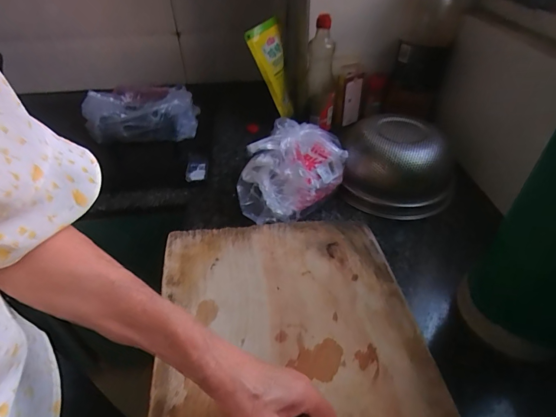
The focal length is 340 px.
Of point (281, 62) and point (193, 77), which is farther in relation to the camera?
point (193, 77)

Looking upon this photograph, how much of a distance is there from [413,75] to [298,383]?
0.673 m

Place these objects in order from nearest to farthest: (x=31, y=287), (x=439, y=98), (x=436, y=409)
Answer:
(x=31, y=287) → (x=436, y=409) → (x=439, y=98)

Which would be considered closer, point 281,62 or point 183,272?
point 183,272

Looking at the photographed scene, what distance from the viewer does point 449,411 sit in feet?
1.081

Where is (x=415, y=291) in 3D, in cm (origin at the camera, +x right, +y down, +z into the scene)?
(19.2, 11.6, 48.1)

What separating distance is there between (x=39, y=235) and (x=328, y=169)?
16.49 inches

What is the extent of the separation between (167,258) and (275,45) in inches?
19.68

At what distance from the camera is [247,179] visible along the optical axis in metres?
0.537

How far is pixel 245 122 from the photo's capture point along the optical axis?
80.1 cm

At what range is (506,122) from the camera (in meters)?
0.716

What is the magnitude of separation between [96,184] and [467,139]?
0.773 meters

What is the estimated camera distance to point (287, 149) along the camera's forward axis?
1.693ft

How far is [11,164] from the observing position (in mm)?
233

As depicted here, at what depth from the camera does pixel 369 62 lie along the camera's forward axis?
0.753m

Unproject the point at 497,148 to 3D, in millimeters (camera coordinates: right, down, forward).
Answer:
(493, -134, 772)

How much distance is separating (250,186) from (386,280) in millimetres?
244

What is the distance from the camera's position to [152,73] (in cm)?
95.7

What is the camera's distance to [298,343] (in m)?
0.384

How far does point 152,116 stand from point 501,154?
2.529 feet

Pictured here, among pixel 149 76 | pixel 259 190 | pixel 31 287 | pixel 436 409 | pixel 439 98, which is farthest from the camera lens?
pixel 149 76

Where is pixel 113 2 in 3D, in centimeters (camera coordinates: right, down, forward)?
(-43.2, -54.3, 90.3)

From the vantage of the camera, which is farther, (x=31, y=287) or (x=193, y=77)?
(x=193, y=77)
